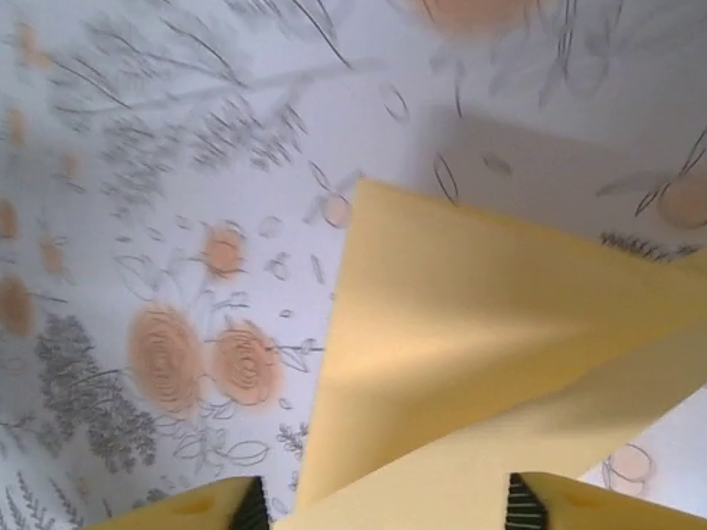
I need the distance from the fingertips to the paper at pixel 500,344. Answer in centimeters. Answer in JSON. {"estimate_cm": 5.3}
